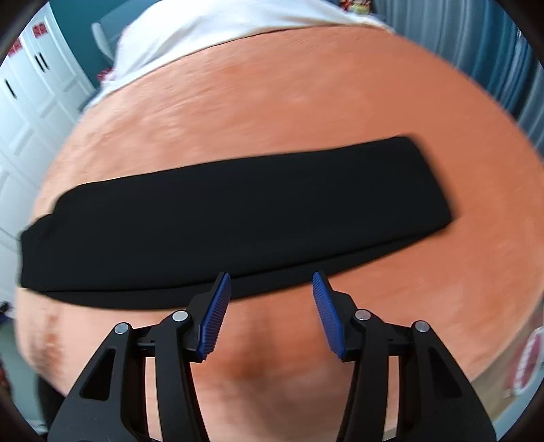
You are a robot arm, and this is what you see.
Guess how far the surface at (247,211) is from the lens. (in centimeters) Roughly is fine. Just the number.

21

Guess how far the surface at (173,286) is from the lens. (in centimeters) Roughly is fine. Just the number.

18

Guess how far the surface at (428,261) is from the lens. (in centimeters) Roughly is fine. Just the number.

16

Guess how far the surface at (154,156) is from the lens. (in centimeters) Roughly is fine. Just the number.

30

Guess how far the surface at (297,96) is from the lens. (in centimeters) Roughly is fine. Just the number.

31

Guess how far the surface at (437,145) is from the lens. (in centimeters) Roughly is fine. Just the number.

22

